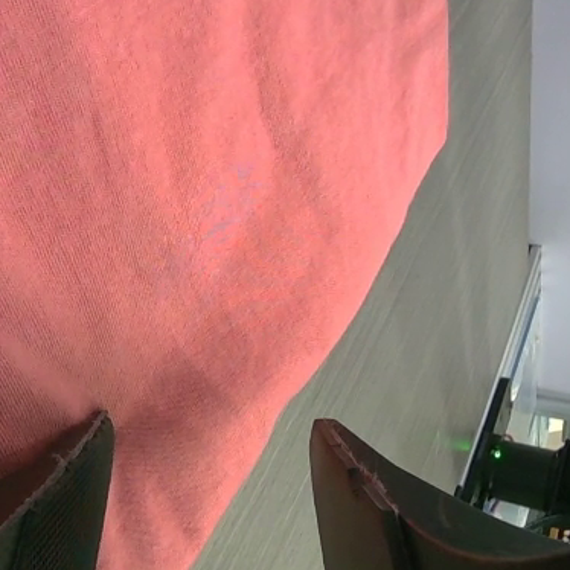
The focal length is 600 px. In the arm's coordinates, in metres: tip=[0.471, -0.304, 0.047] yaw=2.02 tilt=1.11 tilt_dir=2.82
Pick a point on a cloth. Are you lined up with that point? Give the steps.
Cloth: at (37, 203)
Going straight down, the gripper lands at: (163, 410)
Gap right in the image ≈ -0.035 m
Gap up in the image ≈ 0.051 m
Image right, in the arm's axes = (cos(yaw), sin(yaw)) = (cos(2.02), sin(2.02)) = (-0.434, 0.901)
Image up, in the arm's axes = (-sin(yaw), cos(yaw)) = (-0.901, -0.434)
Move = gap right * image right + gap up * image up = -0.035 * (-0.434, 0.901) + 0.051 * (-0.901, -0.434) = (-0.031, -0.054) m
Goal = tip + move = (0.471, -0.304) + (-0.031, -0.054) = (0.440, -0.358) m
Length of the move = sqrt((-0.031)^2 + (-0.054)^2) = 0.062 m
Lined up (within 0.02 m)? 0.062 >= 0.02, so no
